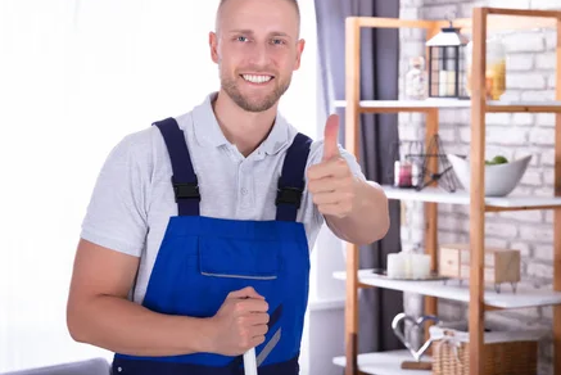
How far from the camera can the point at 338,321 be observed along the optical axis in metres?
5.04

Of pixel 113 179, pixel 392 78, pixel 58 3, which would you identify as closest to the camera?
pixel 113 179

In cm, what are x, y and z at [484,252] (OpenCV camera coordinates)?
(76, 24, 414)

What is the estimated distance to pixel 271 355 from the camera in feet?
6.88

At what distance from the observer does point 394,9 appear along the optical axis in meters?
5.02

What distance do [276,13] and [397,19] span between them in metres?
2.66

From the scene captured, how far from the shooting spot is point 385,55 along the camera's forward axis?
16.3ft

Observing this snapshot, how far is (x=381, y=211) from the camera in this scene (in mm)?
2080

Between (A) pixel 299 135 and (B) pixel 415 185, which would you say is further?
(B) pixel 415 185

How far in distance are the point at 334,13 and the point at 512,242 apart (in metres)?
1.25

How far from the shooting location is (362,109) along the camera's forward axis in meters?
4.66

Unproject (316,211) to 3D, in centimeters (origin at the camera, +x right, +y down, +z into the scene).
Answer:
(7, 5, 222)

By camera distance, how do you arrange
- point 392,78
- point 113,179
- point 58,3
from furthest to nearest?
1. point 392,78
2. point 58,3
3. point 113,179

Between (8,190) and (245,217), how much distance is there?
216cm

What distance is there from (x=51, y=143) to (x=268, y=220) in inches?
86.9

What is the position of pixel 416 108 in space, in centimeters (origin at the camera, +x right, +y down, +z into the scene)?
(58, -34, 474)

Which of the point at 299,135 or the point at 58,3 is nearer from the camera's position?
the point at 299,135

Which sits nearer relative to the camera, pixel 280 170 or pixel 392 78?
pixel 280 170

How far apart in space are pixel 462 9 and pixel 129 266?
10.5 feet

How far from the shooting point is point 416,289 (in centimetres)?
437

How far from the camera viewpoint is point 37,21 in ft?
13.5

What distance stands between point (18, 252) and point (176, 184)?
2240mm

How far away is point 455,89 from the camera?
14.2 ft
